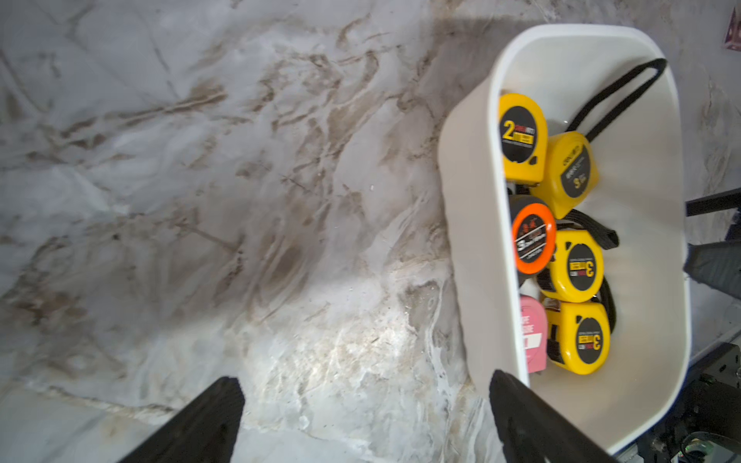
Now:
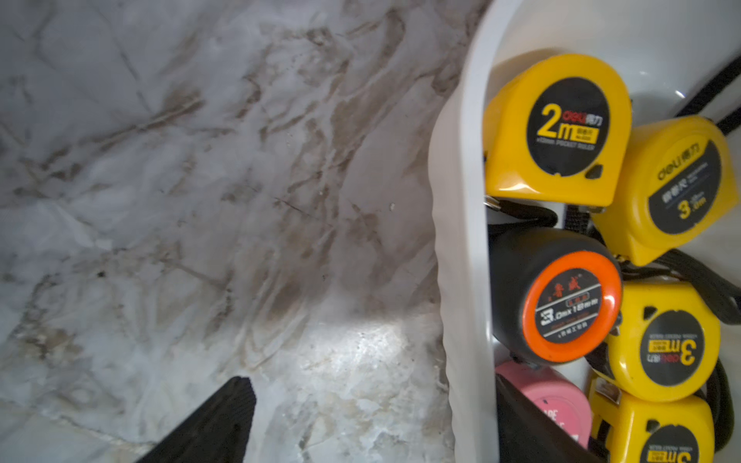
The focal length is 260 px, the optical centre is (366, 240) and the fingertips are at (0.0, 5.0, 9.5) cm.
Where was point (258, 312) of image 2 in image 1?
[265, 271]
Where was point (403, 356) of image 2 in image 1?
[382, 305]
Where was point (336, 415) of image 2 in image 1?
[330, 360]
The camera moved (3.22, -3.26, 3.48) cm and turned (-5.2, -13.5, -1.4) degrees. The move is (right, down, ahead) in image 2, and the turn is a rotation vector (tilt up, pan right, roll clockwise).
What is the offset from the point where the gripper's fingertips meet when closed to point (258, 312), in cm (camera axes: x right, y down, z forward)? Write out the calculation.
Same point in image 1: (265, 271)
Lens distortion: small
Without the rotation = (265, 271) rotated by (5.2, 13.5, 1.4) degrees = (331, 244)
Shift in x = 331 - 258 = 73 px
Pixels from centre = 331 - 366 = -35 px
Depth = (focal length * move right - pixels from centre * move ahead) / shift = (260 * 3.22 - (-35) * 3.48) / 73 = (837.2 - (-121.8)) / 73 = 959 / 73 = 13.1 cm
Right of the camera: about -5.4 cm
Down from the camera: about 3.4 cm
From the fingertips = (right, down, depth) - fingertips = (-5.4, 3.4, 13.1) - (0.0, 5.0, 9.5) = (-5.4, -1.6, 3.6) cm
Between the fingers? no
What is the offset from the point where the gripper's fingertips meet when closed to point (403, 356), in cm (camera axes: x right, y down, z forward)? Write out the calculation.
Same point in image 1: (382, 305)
Lens distortion: small
Without the rotation = (382, 305) rotated by (5.2, 13.5, 1.4) degrees = (443, 284)
Shift in y = 284 - 356 = -72 px
Pixels from centre = 284 - 240 = 44 px
Depth = (focal length * move down - pixels from centre * move ahead) / shift = (260 * (-3.26) - 44 * 3.48) / (-72) = (-847.6 - 153.12) / (-72) = -1000.72 / (-72) = 13.9 cm
Right of the camera: about 2.0 cm
Down from the camera: about 5.8 cm
From the fingertips = (right, down, depth) - fingertips = (2.0, 5.8, 13.9) - (0.0, 5.0, 9.5) = (2.0, 0.8, 4.4) cm
Between the fingers? no
